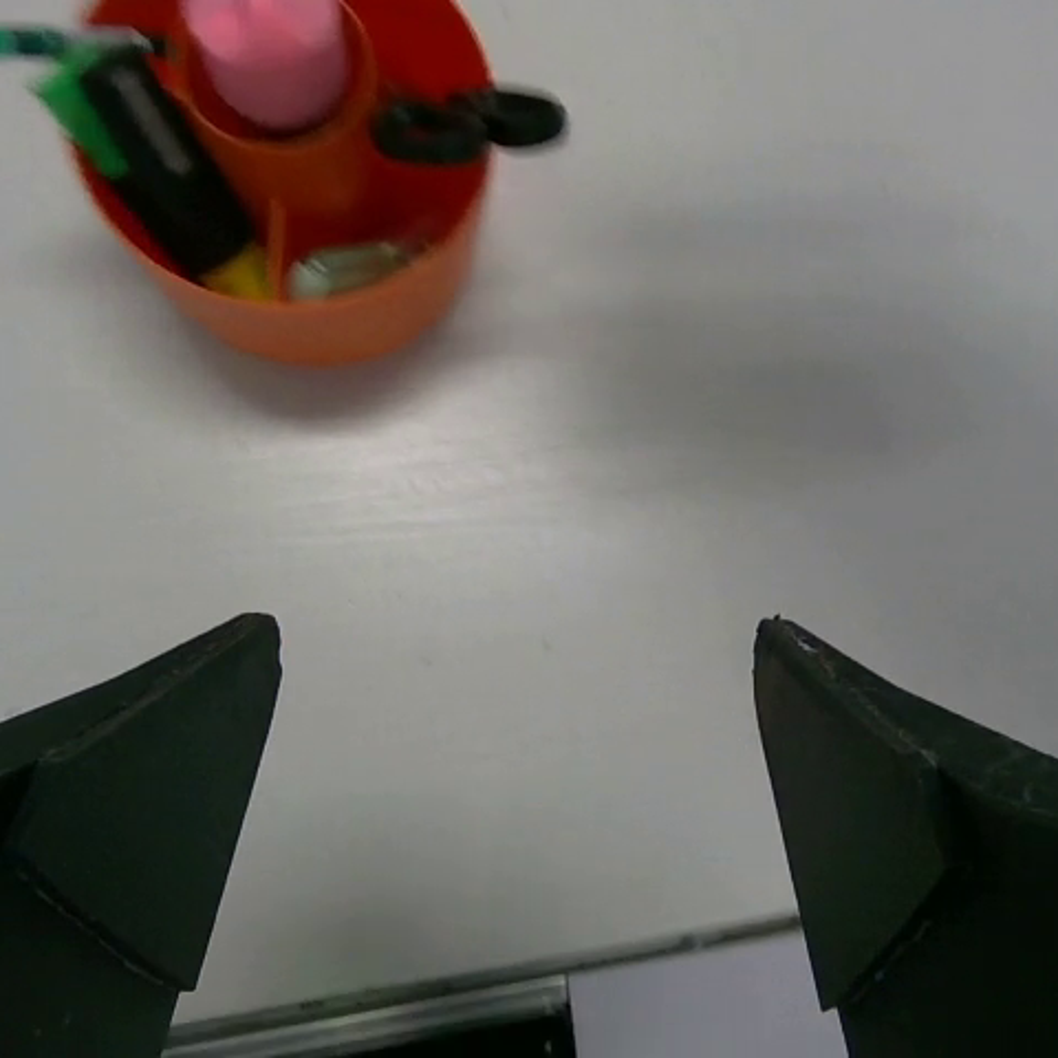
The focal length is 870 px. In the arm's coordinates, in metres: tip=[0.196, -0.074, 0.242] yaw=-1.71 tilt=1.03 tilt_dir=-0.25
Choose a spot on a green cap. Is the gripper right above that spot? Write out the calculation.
Green cap: at (58, 89)
Going straight down, the gripper lands at: (444, 646)
Offset right in the picture ~ -0.130 m
Offset up in the picture ~ 0.175 m
Picture right, in the arm's axes = (cos(yaw), sin(yaw)) = (cos(-1.71), sin(-1.71)) = (-0.139, -0.990)
Picture up, in the arm's axes = (-sin(yaw), cos(yaw)) = (0.990, -0.139)
Move = offset right * picture right + offset up * picture up = -0.130 * (-0.139, -0.990) + 0.175 * (0.990, -0.139) = (0.191, 0.104) m
Goal = tip + move = (0.196, -0.074) + (0.191, 0.104) = (0.387, 0.030) m
Length of the move = sqrt(0.191**2 + 0.104**2) = 0.217 m
Lined up (within 0.02 m)? 0.217 >= 0.02, so no
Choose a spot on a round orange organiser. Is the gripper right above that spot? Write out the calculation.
Round orange organiser: at (318, 188)
Going straight down, the gripper lands at: (444, 646)
Offset right in the picture ~ -0.050 m
Offset up in the picture ~ 0.156 m
Picture right, in the arm's axes = (cos(yaw), sin(yaw)) = (cos(-1.71), sin(-1.71)) = (-0.139, -0.990)
Picture up, in the arm's axes = (-sin(yaw), cos(yaw)) = (0.990, -0.139)
Move = offset right * picture right + offset up * picture up = -0.050 * (-0.139, -0.990) + 0.156 * (0.990, -0.139) = (0.161, 0.028) m
Goal = tip + move = (0.196, -0.074) + (0.161, 0.028) = (0.357, -0.046) m
Length of the move = sqrt(0.161**2 + 0.028**2) = 0.163 m
Lined up (within 0.02 m)? 0.163 >= 0.02, so no
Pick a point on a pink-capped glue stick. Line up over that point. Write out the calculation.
Pink-capped glue stick: at (274, 54)
Going straight down, the gripper lands at: (444, 646)
Offset right in the picture ~ -0.059 m
Offset up in the picture ~ 0.168 m
Picture right, in the arm's axes = (cos(yaw), sin(yaw)) = (cos(-1.71), sin(-1.71)) = (-0.139, -0.990)
Picture up, in the arm's axes = (-sin(yaw), cos(yaw)) = (0.990, -0.139)
Move = offset right * picture right + offset up * picture up = -0.059 * (-0.139, -0.990) + 0.168 * (0.990, -0.139) = (0.175, 0.035) m
Goal = tip + move = (0.196, -0.074) + (0.175, 0.035) = (0.371, -0.039) m
Length of the move = sqrt(0.175**2 + 0.035**2) = 0.178 m
Lined up before the move (within 0.02 m)? 0.178 >= 0.02, so no
